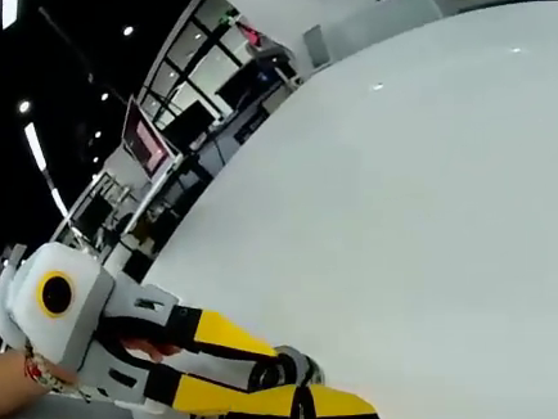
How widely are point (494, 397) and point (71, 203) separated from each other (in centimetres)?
640.7

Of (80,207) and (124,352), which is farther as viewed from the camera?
(80,207)

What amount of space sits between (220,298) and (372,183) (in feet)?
0.605

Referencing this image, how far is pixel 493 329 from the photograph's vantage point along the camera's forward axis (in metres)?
0.083

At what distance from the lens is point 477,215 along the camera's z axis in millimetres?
130

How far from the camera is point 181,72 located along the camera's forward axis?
3.694m

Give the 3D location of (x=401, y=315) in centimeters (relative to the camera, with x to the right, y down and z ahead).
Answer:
(6.4, 5.4, 12.3)

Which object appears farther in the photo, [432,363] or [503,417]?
[432,363]

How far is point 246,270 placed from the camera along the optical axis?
26.5 cm

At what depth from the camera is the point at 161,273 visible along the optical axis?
493 mm

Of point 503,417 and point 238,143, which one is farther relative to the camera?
point 238,143

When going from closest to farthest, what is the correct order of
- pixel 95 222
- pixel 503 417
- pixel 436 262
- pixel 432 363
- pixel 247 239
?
pixel 503 417
pixel 432 363
pixel 436 262
pixel 247 239
pixel 95 222

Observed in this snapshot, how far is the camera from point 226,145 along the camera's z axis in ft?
7.001

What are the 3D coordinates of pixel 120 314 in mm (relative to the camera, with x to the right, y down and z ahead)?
(-104, 62, 144)

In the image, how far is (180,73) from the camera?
3.733m

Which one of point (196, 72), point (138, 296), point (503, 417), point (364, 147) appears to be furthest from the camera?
point (196, 72)

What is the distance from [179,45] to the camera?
3354mm

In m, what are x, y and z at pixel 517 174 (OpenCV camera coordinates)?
(0.151, -0.031, 0.125)

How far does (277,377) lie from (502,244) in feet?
0.461

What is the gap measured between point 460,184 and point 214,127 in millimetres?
2927

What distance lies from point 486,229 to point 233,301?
215 millimetres

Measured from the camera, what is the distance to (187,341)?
13.6cm

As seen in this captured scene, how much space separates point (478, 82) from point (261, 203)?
319 mm
